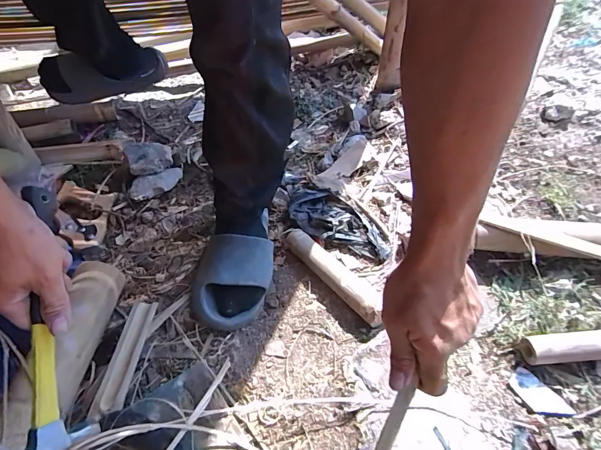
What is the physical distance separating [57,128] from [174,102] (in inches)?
12.34

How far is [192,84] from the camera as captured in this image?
3.681ft

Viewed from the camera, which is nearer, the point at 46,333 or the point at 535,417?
the point at 46,333

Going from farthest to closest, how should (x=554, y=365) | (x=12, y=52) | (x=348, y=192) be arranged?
(x=12, y=52), (x=348, y=192), (x=554, y=365)

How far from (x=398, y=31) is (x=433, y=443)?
87.4 cm

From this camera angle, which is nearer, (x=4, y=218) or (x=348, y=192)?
(x=4, y=218)

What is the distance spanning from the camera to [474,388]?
1.714 feet

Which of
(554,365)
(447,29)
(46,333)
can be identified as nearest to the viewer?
(447,29)

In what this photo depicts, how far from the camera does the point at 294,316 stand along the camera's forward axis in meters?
0.606

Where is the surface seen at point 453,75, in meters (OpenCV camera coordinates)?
(0.094, -0.093, 0.229)

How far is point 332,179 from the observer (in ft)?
2.522

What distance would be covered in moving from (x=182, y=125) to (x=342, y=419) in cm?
80.4

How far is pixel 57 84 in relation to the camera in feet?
2.798

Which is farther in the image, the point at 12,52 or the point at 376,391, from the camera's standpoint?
the point at 12,52

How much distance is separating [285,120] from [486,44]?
32.3cm

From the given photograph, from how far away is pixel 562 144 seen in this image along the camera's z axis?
81.3 cm

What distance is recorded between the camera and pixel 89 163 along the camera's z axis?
0.837 m

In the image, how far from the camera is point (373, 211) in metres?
0.742

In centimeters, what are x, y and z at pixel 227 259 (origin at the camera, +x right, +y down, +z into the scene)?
(-11.6, 5.4, 56.7)

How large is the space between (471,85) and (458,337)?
217 mm

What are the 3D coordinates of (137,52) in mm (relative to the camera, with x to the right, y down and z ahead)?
(-410, -431, 888)

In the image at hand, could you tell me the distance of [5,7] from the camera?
0.852m

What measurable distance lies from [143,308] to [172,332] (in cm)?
6.1
